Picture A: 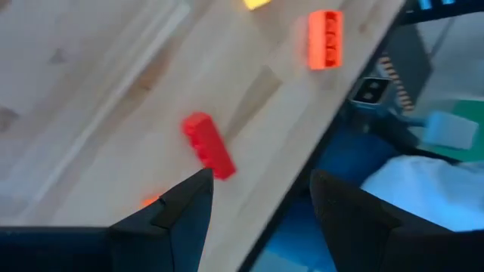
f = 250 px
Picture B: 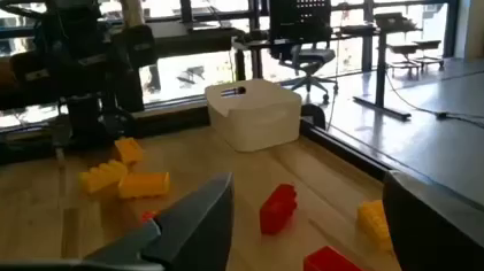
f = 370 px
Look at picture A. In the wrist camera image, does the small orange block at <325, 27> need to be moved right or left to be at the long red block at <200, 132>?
left
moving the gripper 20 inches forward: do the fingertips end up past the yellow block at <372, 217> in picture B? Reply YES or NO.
YES
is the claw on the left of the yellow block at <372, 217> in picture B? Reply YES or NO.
YES
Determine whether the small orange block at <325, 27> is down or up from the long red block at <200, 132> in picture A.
up
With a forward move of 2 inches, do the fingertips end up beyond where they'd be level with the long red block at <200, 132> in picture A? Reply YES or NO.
NO
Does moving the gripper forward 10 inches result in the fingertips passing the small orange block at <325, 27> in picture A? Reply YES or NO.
YES
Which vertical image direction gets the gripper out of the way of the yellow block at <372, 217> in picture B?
up
